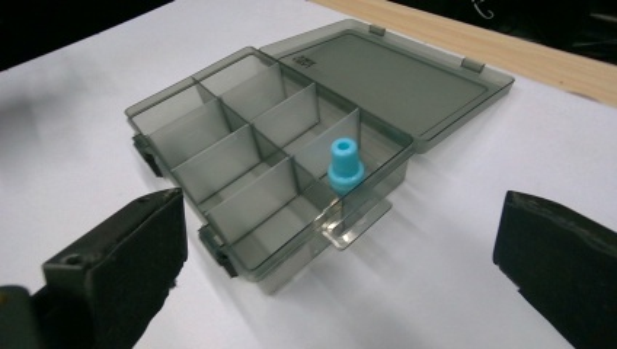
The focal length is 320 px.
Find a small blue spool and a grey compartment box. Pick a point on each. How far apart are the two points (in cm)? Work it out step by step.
Small blue spool: pixel (345, 169), depth ~ 21.1 cm
Grey compartment box: pixel (272, 199), depth ~ 21.7 cm
Gap across the image ~ 5.3 cm
Depth gap = 21.7 - 21.1 = 0.6 cm
Distance = sqrt(gap across the image**2 + depth gap**2) = sqrt(5.3**2 + 0.6**2) = 5.3 cm
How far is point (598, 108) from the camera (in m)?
0.249
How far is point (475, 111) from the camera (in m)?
0.240
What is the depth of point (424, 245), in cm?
19.9
